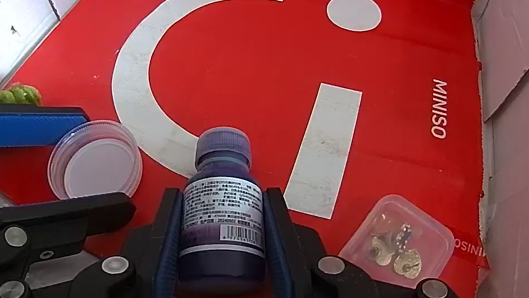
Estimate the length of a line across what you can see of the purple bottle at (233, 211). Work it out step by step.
Actual size ≈ 2.6 cm
Edges: (182, 211), (263, 211)
Size in the image = 263 − 182 = 81 px
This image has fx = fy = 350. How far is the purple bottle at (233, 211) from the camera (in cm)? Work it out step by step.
Distance = focal length × actual size ÷ size in the image = 350 × 2.6 ÷ 81 = 11.2 cm
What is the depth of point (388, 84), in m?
0.156
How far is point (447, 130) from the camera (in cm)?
13.8
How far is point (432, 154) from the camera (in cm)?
13.4
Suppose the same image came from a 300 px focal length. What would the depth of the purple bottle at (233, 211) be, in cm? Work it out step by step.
Distance = focal length × actual size ÷ size in the image = 300 × 2.6 ÷ 81 = 9.6 cm
